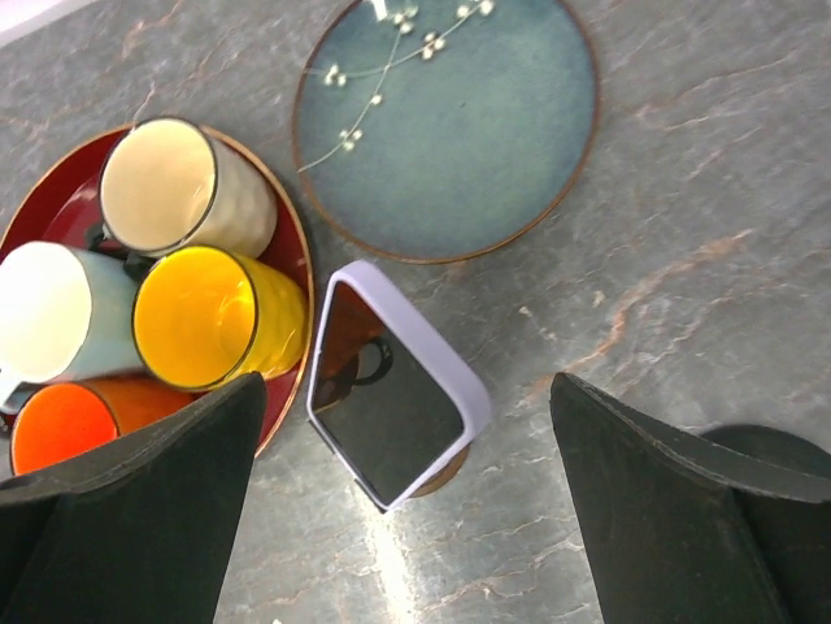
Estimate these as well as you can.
If an object sitting exactly at the photo's centre swapped places with the orange mug near 68,419, which way would the orange mug near 68,419 move, left or right? -> right
Does moving the orange mug near 68,419 leftward, as the camera sees it, eat into the gap between it and the phone near 396,403? -> no
To get the orange mug near 68,419 sharp after focusing on the phone near 396,403, would the focus have to move closer in? -> no
